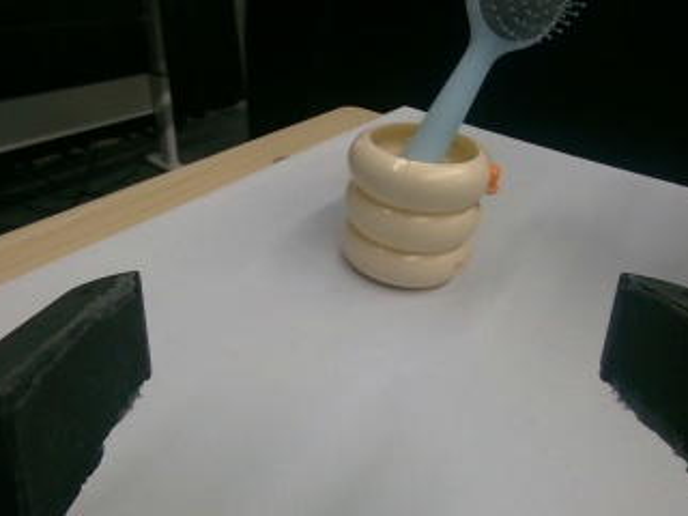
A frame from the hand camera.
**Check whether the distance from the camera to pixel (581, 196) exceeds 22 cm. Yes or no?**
Yes.

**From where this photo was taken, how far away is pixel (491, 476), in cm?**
Looks like 24 cm.

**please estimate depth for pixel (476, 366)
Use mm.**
300 mm.

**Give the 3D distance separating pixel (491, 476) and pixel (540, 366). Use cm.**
Somewhere around 9 cm.

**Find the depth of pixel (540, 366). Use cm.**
About 31 cm.

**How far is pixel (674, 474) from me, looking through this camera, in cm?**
Close to 25 cm.

